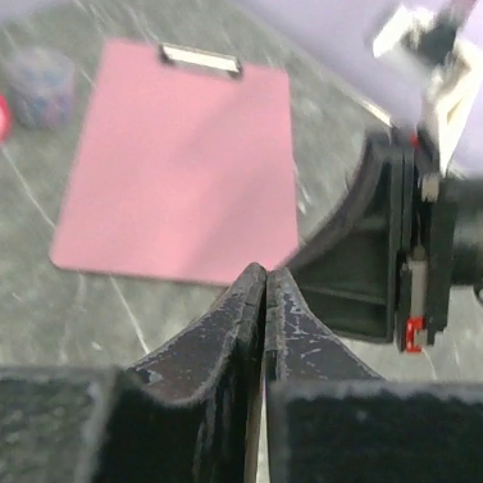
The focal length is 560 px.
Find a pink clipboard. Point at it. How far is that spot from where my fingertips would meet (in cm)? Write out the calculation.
Where the fingertips would meet: pixel (267, 277), depth ≈ 14.9 cm
Pink clipboard: pixel (177, 214), depth ≈ 51.9 cm
Forward = object depth - fingertip depth = 51.9 - 14.9 = 37.0 cm
Right of the fingertips ≈ -10.0 cm
Down from the fingertips ≈ -1.5 cm
Total distance = sqrt(forward^2 + right^2 + down^2) = sqrt(37.0^2 + (-10.0)^2 + (-1.5)^2) = 38.4 cm
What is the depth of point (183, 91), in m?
0.620
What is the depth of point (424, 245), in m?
0.256
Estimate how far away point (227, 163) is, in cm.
57.4
